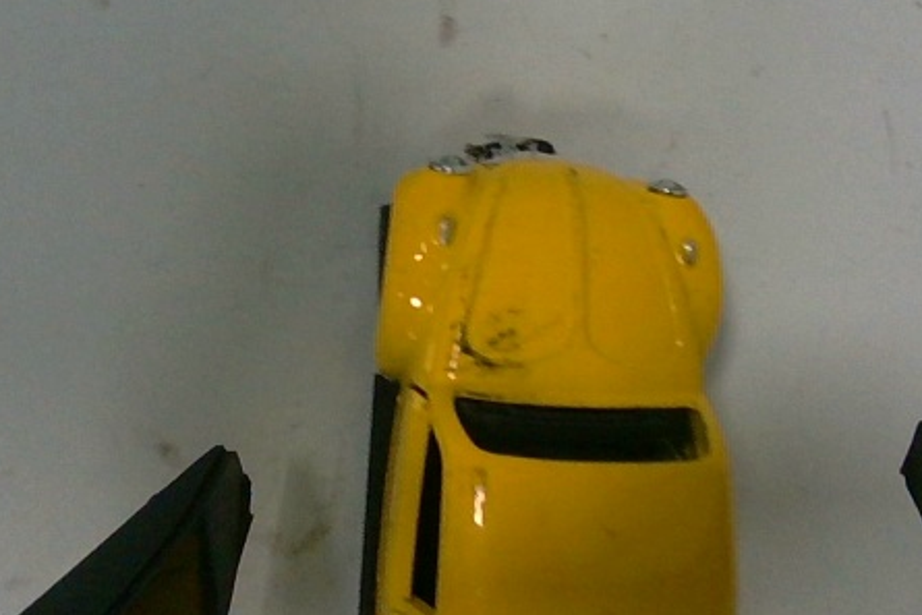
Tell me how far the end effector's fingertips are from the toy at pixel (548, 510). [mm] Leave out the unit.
9
